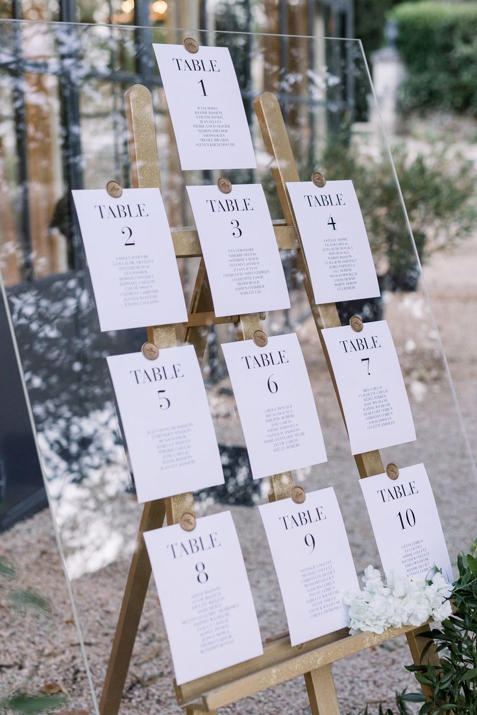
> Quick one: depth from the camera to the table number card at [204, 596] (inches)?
59.8 inches.
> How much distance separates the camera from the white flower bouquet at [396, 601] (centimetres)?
164.0 centimetres.
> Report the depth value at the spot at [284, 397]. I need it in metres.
1.640 metres.
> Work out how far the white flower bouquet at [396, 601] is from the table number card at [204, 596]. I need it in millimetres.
296 millimetres.
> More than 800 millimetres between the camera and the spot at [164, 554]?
Yes.
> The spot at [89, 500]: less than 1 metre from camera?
No.
